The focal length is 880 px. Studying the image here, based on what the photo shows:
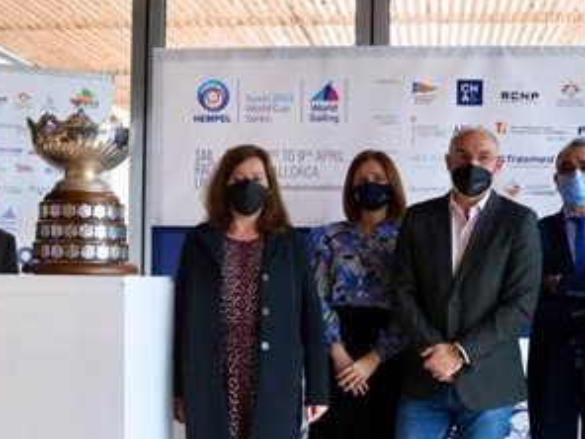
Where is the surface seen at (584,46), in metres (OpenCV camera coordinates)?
(1.24, -0.73, 3.75)

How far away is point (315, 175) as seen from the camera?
3858mm

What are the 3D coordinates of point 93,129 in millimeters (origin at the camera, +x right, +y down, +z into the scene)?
(-604, -270, 2762)

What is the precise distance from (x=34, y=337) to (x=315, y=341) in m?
0.86

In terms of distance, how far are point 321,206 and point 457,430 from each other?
4.22 ft

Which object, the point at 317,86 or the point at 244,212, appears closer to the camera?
the point at 244,212

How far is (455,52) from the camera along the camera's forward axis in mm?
3814

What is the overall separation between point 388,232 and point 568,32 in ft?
5.34

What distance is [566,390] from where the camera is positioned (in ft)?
9.78

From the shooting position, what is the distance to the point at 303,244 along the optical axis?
286cm

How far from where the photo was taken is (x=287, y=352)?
275 centimetres

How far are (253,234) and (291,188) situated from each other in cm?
101

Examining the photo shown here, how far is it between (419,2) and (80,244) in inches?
87.0

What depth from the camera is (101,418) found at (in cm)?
255

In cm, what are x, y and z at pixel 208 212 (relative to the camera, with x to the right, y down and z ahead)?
(-27, -2, 292)

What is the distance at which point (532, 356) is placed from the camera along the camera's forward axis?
3069 millimetres

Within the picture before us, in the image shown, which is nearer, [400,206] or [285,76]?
[400,206]

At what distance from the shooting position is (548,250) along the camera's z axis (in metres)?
3.10

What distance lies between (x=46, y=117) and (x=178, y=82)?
124cm

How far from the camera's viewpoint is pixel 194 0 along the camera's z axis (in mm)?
4328

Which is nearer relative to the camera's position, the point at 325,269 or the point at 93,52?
the point at 325,269
